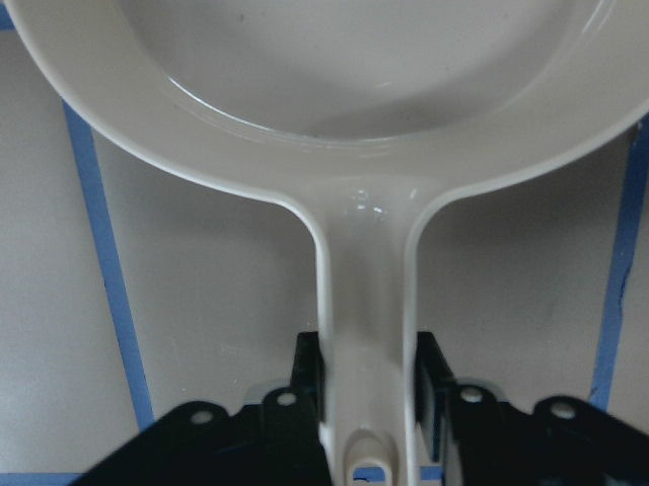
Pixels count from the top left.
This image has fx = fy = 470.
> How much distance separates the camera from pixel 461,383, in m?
0.12
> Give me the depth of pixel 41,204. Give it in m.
0.21
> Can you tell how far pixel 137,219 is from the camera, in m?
0.21
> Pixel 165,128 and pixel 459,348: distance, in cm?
17
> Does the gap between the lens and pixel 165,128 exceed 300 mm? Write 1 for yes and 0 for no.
0
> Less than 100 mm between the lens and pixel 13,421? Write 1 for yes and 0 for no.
0
